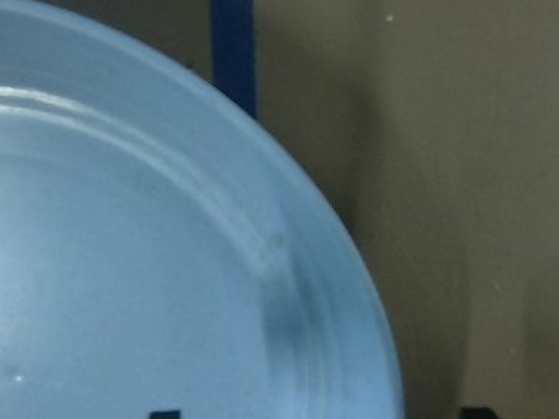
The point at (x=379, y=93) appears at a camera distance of 0.15 m.
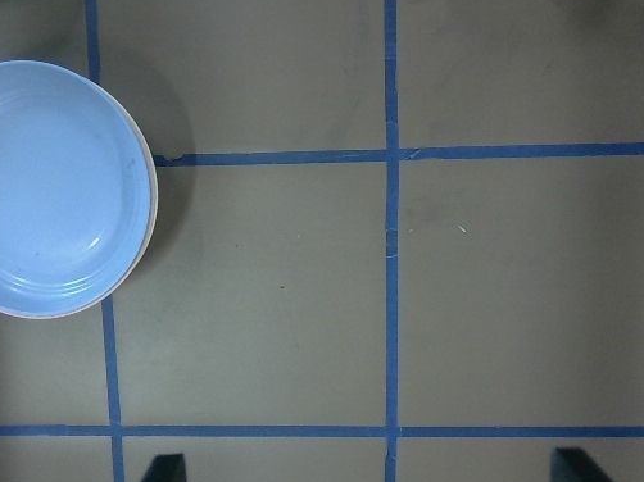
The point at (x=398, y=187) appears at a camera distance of 0.49 m.
